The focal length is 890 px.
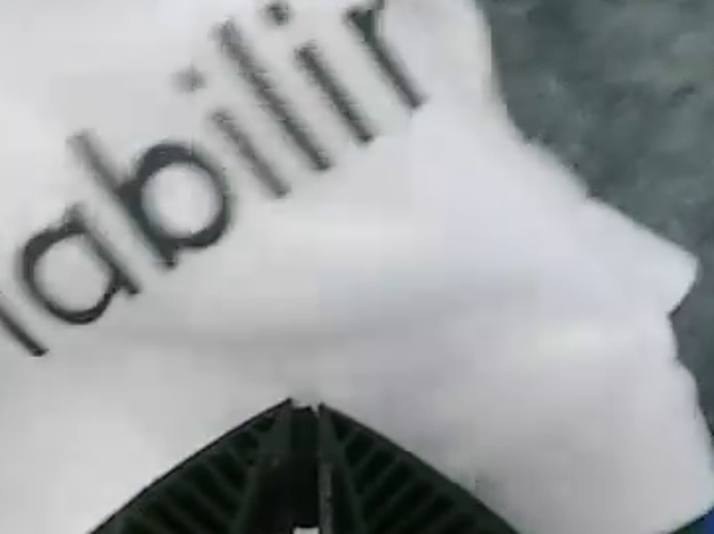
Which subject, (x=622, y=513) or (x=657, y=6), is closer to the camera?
(x=657, y=6)

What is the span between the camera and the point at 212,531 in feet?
0.339

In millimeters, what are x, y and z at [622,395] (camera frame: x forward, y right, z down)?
(132, 39, 19)

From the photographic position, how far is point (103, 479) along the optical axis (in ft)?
0.464

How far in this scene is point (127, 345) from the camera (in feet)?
0.436

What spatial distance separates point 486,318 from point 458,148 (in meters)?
0.025

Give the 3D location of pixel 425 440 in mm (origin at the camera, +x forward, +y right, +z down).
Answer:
(137, 11, 27)

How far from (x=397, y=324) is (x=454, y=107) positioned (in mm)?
32

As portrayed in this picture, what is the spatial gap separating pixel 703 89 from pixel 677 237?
21 mm

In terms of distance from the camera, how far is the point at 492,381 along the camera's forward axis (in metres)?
0.133

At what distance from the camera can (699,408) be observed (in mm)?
136

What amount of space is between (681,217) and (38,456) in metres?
0.103

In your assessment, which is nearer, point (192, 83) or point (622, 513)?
point (192, 83)

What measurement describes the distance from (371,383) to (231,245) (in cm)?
3.0

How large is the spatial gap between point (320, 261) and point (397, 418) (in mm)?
28

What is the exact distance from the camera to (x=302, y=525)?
0.412ft

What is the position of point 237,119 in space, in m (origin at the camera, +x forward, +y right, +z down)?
(0.120, -0.016, -0.020)

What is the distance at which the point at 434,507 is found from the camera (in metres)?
0.106

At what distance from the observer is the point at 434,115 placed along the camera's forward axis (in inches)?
4.68

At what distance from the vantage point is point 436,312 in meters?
0.128
